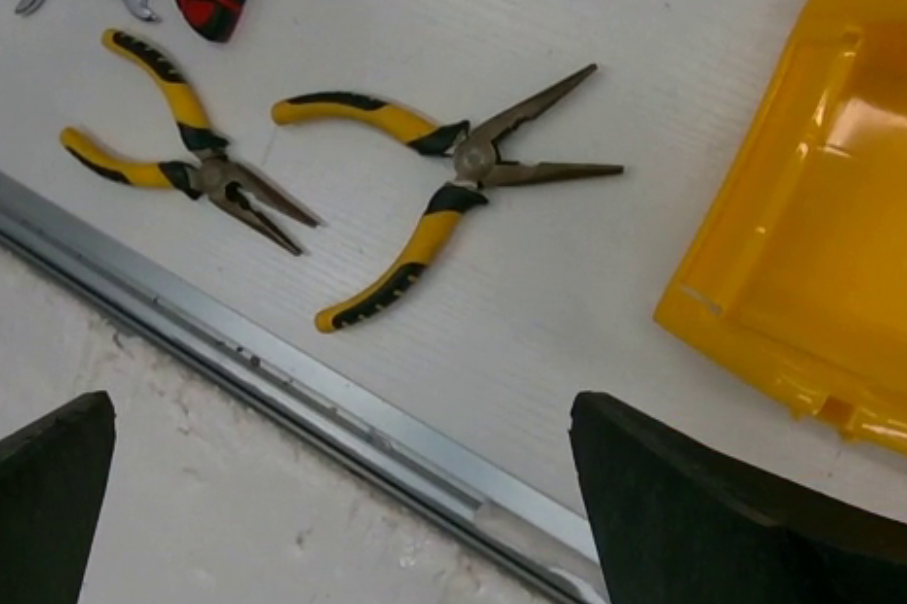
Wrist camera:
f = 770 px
Find any pliers. Give the pixel, then the depth in cm. column 441, row 185, 33 centimeters
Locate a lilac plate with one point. not in view
Locate a metal rail with one point. column 204, row 331
